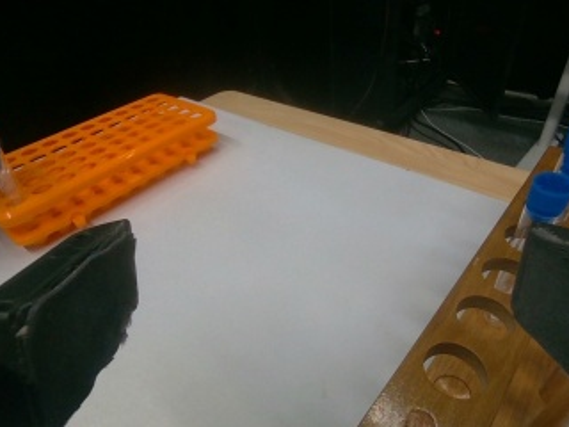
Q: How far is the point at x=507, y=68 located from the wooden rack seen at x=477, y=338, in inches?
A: That's roughly 62.0 inches.
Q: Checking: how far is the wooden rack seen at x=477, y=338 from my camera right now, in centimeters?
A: I'd say 15.4 centimeters.
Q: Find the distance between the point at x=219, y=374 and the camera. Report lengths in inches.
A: About 9.6 inches from the camera.
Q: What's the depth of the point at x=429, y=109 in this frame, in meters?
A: It's 1.897 meters away.
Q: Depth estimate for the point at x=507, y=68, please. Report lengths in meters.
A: Somewhere near 1.414 meters.
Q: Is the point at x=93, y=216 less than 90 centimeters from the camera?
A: Yes
